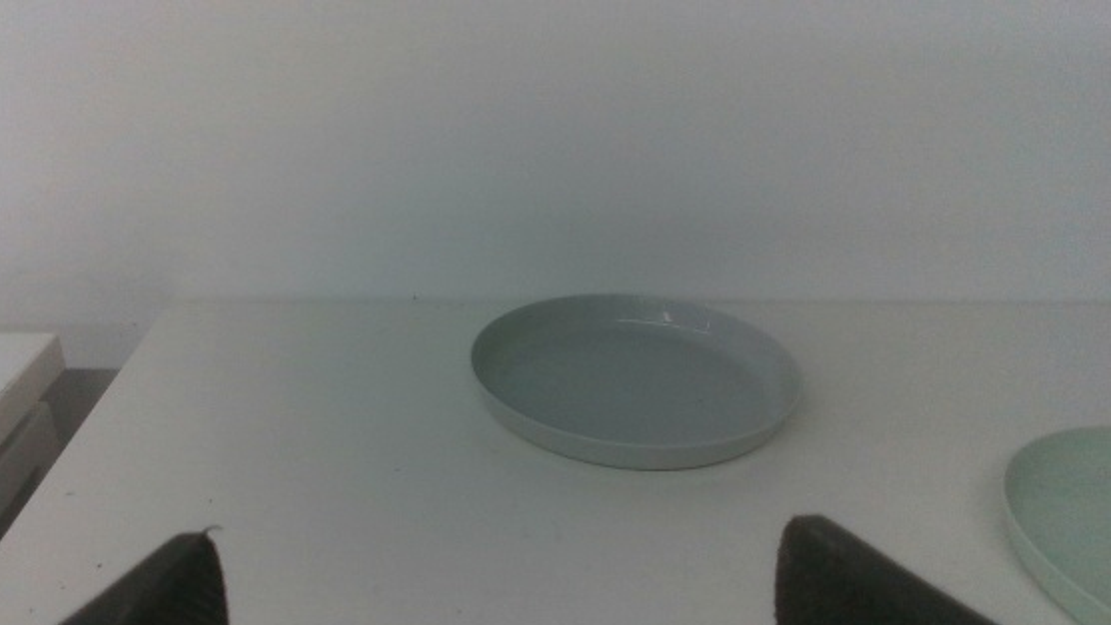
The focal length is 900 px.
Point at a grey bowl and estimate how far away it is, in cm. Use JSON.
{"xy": [636, 376], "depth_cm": 53.8}
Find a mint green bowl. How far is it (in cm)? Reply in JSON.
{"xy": [1062, 528], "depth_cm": 41.2}
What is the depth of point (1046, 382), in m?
0.544
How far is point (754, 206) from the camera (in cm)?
61.8
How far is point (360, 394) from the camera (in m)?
0.522
